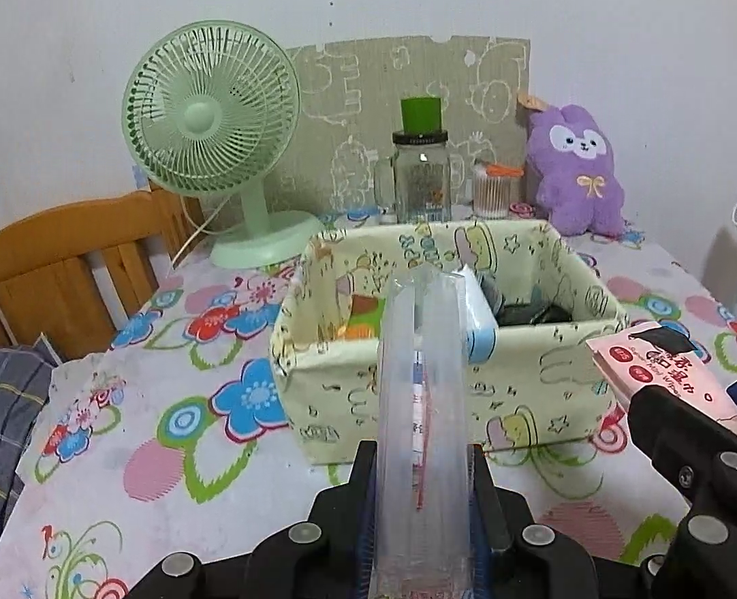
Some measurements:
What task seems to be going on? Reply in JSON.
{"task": "moving a clear plastic package held in the gripper, possibly into or out of the storage basket"}
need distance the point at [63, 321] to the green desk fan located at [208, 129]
Roughly 69.4cm
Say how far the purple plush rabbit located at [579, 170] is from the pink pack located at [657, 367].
Roughly 49.6cm
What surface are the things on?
A table with a floral tablecloth.
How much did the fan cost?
Can't tell from the photo.
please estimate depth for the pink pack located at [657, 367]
Roughly 11.2cm
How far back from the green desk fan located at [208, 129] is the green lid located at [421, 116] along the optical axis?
Roughly 8.2cm
